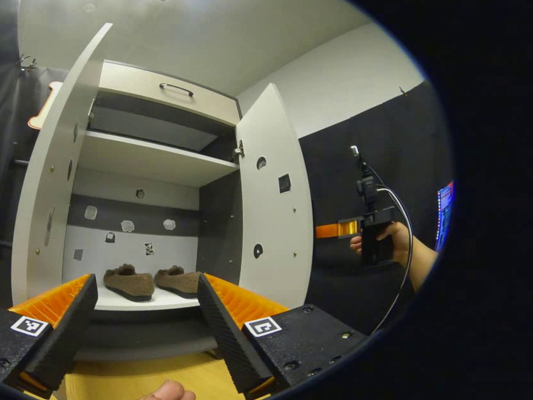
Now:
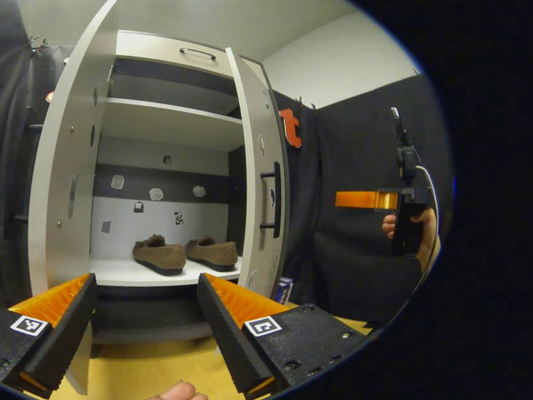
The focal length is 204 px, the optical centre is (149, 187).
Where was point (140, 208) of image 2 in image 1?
[111, 239]
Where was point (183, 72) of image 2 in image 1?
[160, 108]
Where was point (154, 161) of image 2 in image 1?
[127, 194]
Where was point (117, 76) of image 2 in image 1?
[97, 110]
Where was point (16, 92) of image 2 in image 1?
[1, 112]
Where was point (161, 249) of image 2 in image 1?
[131, 277]
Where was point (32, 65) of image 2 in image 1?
[19, 85]
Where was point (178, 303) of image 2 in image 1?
[147, 328]
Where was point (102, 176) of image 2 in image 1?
[76, 206]
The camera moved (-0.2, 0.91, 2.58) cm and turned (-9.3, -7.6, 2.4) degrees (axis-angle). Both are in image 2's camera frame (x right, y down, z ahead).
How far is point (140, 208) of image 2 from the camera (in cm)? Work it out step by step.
Match in image 1: (111, 239)
Lens distortion: too large to triangulate
Depth by eye ≈ 66.5 cm
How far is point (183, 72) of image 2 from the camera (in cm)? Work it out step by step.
Match in image 1: (160, 108)
Lens distortion: too large to triangulate
Depth by eye ≈ 50.0 cm
